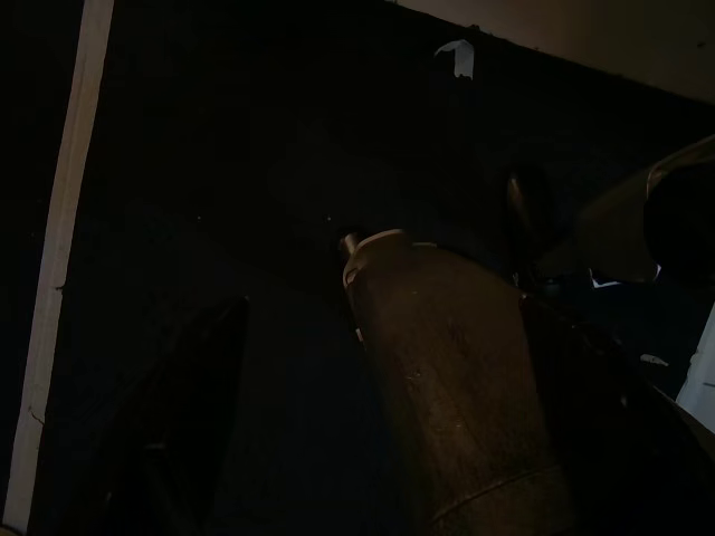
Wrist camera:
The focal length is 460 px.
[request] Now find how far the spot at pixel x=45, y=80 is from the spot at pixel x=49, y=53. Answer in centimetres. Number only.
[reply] 3.2
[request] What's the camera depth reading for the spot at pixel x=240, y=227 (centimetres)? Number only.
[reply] 58.2
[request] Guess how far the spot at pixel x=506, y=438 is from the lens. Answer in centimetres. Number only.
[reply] 9.6
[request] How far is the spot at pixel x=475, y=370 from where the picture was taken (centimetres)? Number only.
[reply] 11.3
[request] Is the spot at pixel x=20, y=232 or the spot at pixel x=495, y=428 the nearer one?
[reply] spot at pixel x=495, y=428
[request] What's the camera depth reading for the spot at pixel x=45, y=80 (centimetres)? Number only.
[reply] 53.2
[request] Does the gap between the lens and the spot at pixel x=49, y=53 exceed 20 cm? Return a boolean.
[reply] True
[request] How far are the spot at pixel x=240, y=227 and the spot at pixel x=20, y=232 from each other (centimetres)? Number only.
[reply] 25.9
